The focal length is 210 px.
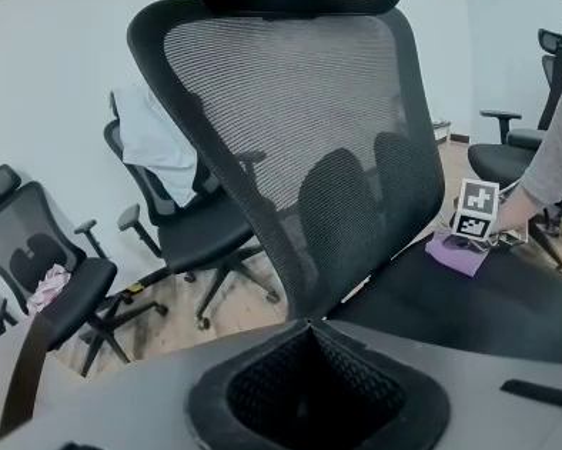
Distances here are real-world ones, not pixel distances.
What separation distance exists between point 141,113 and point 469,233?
1225mm

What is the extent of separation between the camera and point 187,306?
1147 mm

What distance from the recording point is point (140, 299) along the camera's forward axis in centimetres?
129.6

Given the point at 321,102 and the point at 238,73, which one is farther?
the point at 321,102

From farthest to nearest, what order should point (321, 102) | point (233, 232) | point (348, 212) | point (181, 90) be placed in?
1. point (233, 232)
2. point (348, 212)
3. point (321, 102)
4. point (181, 90)

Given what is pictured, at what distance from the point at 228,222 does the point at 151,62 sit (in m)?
0.720

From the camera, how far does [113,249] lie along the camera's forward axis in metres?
1.178

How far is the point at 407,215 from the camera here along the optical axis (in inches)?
14.94

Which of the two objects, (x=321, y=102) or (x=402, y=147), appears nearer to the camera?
(x=321, y=102)

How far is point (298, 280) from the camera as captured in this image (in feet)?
0.942

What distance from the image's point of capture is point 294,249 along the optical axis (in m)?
0.283

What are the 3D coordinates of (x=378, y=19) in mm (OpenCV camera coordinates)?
(174, -393, 287)

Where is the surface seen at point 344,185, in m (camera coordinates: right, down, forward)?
(0.094, -0.060, 0.309)

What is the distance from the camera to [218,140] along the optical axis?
233 millimetres

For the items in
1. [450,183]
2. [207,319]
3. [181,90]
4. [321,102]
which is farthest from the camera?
[450,183]

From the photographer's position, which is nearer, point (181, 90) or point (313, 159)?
point (181, 90)

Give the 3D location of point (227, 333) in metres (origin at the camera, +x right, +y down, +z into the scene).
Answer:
(-0.253, 0.499, 0.944)

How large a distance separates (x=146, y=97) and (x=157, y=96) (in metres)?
0.927

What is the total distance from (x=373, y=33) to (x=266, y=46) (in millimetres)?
220

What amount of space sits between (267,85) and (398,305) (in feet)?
1.429

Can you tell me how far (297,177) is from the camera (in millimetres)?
278

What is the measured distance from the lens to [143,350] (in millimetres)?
956

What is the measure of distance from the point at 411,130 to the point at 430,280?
12.21 inches
